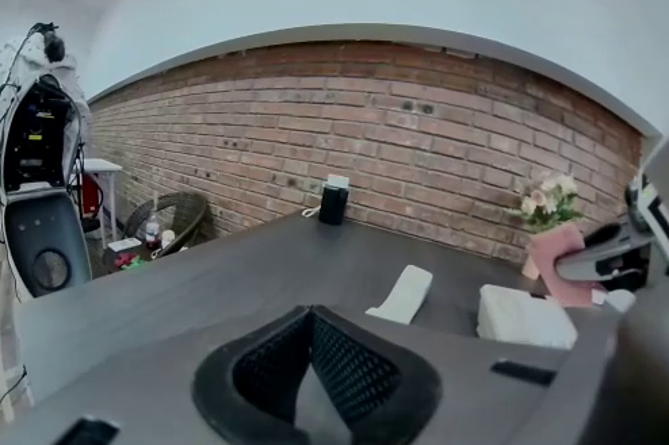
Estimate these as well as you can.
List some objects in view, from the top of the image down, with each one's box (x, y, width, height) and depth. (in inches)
plastic bottle: [145, 193, 16, 59], 35.7 in
white rectangular object: [366, 265, 66, 60], 10.8 in

